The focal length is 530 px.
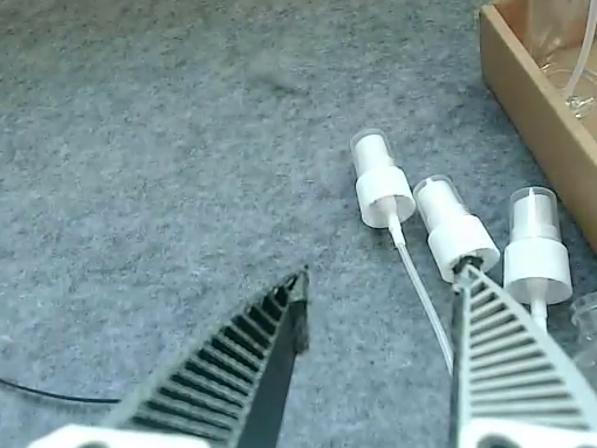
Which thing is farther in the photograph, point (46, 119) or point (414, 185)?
point (46, 119)

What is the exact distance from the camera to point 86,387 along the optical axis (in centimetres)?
22.4

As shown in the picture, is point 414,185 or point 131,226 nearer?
point 414,185

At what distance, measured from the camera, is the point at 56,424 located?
219 mm

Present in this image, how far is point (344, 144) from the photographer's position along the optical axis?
0.843 feet

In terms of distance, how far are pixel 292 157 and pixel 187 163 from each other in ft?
0.184

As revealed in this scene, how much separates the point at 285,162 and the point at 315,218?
38 mm

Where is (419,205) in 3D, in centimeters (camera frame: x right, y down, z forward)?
(5.1, -0.8, 21.9)

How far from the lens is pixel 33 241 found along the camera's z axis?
273 millimetres

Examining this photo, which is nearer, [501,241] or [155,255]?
[501,241]

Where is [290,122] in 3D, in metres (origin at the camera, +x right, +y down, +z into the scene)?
(-0.004, -0.053, 0.273)

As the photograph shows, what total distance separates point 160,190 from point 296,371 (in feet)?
0.394

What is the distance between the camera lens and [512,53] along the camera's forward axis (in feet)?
0.687

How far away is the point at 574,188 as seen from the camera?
19.6 centimetres

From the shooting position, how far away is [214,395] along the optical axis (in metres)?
0.092

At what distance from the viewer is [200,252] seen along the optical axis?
245 millimetres

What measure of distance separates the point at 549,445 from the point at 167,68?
0.297 m
